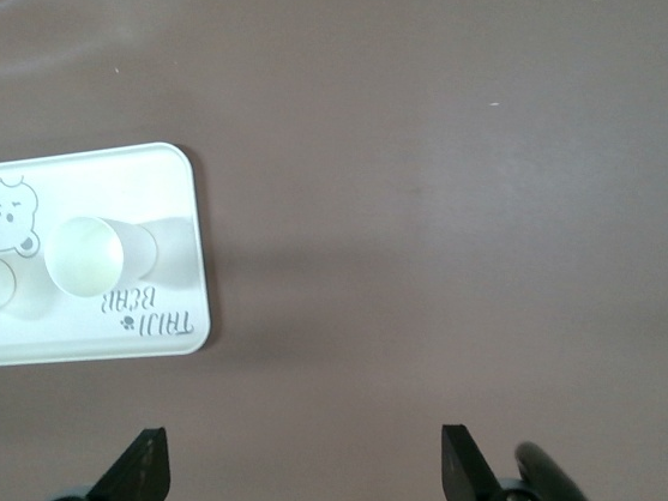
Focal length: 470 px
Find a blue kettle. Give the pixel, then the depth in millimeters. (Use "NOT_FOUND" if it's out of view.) NOT_FOUND
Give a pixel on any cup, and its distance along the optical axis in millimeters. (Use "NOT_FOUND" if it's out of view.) (83, 255), 454mm
